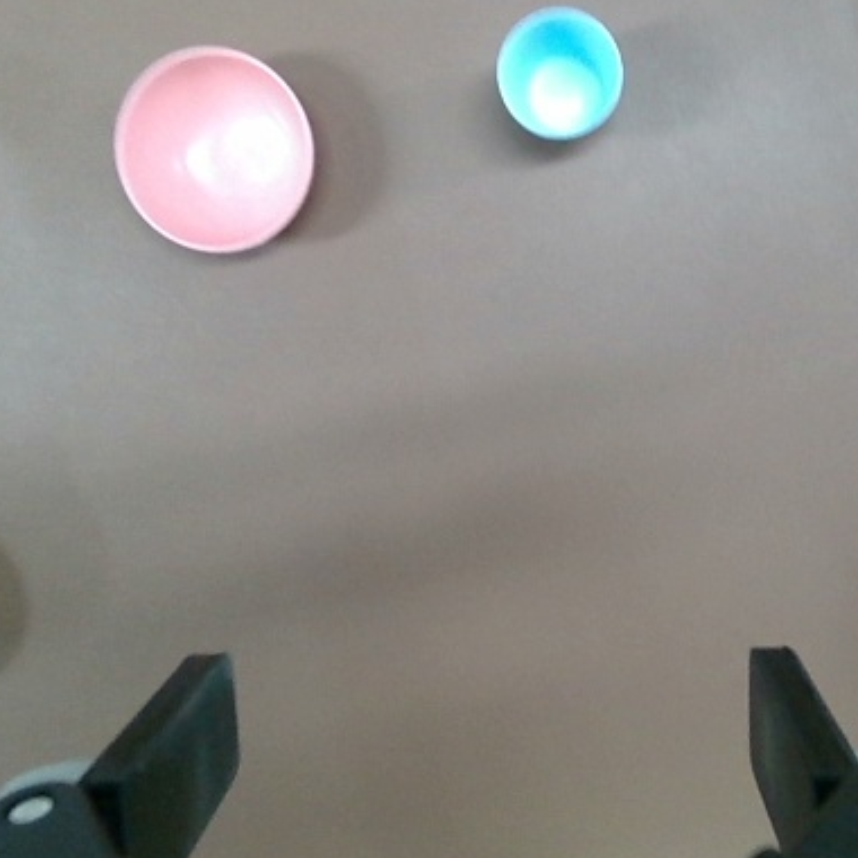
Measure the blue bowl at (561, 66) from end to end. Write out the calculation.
Physical span ≈ 8.4 cm
Opposite edges: (559, 7), (559, 138)
Span in the image = 138 − 7 = 131 px
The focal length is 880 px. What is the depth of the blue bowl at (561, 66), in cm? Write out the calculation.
Distance = focal length × physical span / span in the image = 880 × 8.4 / 131 = 56.4 cm
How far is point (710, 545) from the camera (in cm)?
65.1
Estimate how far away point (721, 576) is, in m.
0.653
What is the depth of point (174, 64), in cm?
59.0
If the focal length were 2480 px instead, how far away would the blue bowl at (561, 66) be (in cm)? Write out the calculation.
Distance = focal length × physical span / span in the image = 2480 × 8.4 / 131 = 159.0 cm
